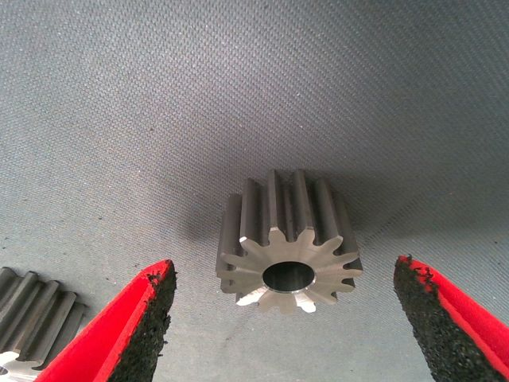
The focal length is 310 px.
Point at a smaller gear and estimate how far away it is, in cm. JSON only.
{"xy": [287, 247], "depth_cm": 7.9}
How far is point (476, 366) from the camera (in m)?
0.062
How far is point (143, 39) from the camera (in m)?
0.071
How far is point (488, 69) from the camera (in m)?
0.075
